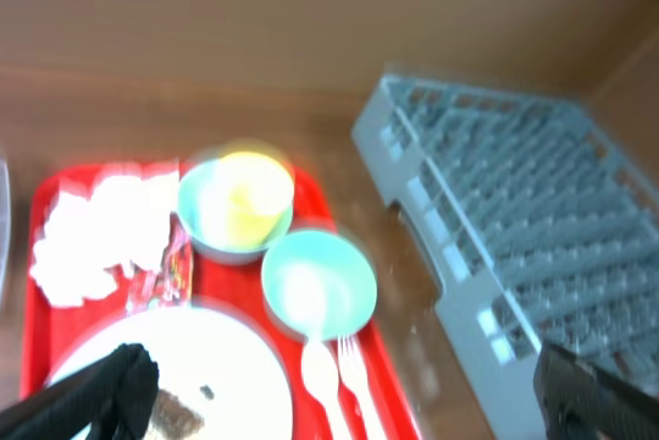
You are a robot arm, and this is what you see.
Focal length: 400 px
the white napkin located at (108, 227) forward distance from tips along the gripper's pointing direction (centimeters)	26
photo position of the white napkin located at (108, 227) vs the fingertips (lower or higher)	higher
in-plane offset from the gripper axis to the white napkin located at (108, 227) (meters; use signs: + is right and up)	(-0.22, -0.10)
